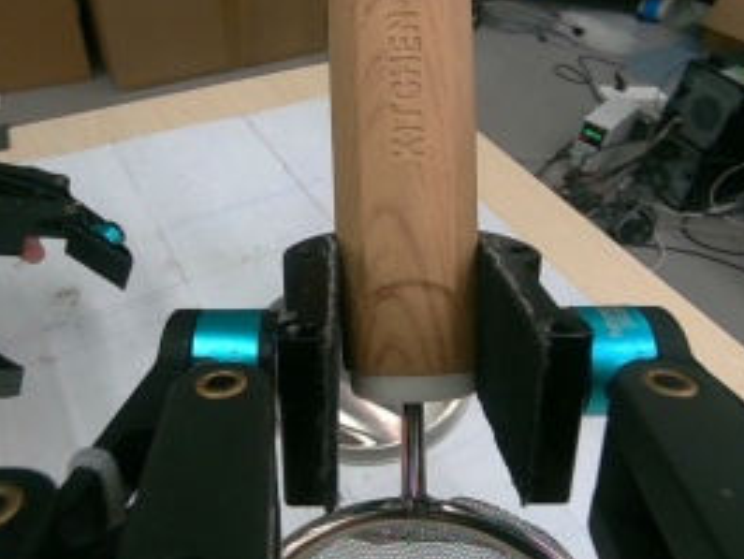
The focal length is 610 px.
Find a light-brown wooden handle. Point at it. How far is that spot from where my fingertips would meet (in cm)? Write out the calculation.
Where the fingertips would meet: pixel (389, 310), depth ≈ 11.2 cm
Light-brown wooden handle: pixel (402, 60), depth ≈ 10.1 cm
Ahead = object depth - fingertip depth = 10.1 - 11.2 = -1.1 cm
Right of the fingertips ≈ 0.1 cm
Down from the fingertips ≈ -4.2 cm
Straight-line distance = √(ahead² + right² + down²) = √((-1.1)² + 0.1² + (-4.2)²) = 4.3 cm
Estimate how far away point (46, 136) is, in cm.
58.8
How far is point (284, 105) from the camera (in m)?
0.655
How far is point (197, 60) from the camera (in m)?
1.941
